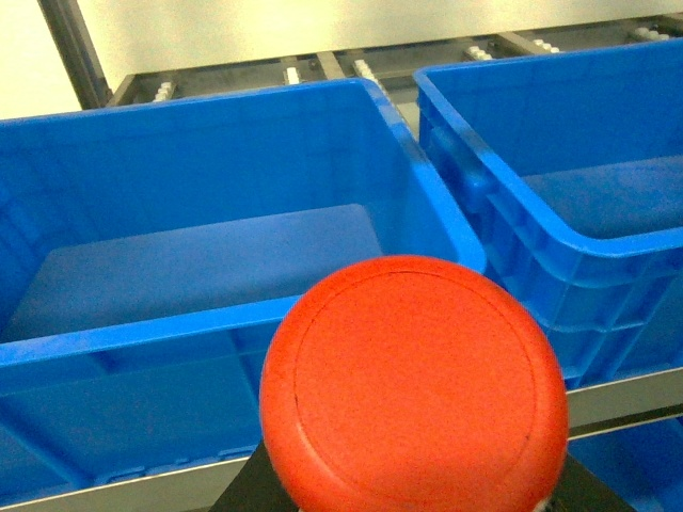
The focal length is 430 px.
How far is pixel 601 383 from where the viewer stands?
1.100 feet

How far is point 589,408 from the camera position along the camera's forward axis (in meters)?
0.355

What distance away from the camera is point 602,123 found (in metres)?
0.544

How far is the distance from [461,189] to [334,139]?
0.187 metres

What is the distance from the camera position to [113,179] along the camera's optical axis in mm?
472

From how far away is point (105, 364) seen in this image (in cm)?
21.4

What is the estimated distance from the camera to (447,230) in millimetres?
260

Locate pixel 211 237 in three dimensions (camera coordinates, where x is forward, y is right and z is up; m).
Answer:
(0.516, -0.166, 0.030)

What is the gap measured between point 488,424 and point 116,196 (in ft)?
1.703

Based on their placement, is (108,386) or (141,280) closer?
(108,386)

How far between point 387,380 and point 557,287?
0.238 m

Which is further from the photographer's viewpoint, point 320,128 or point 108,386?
point 320,128

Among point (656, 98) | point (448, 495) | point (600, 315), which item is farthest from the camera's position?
point (656, 98)

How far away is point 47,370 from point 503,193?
0.295 m

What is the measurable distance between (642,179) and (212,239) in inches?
22.20

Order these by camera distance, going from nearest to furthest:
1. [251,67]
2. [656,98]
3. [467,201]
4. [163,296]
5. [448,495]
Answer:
1. [448,495]
2. [467,201]
3. [163,296]
4. [656,98]
5. [251,67]

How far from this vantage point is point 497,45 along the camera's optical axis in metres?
1.044

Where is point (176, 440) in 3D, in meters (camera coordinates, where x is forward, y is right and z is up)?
(0.281, -0.114, -0.118)

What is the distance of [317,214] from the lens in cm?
53.3

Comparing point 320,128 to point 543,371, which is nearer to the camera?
point 543,371

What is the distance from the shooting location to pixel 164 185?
488 millimetres

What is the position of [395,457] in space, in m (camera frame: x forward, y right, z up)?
(0.061, 0.007, -0.028)

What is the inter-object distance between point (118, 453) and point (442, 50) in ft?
3.541
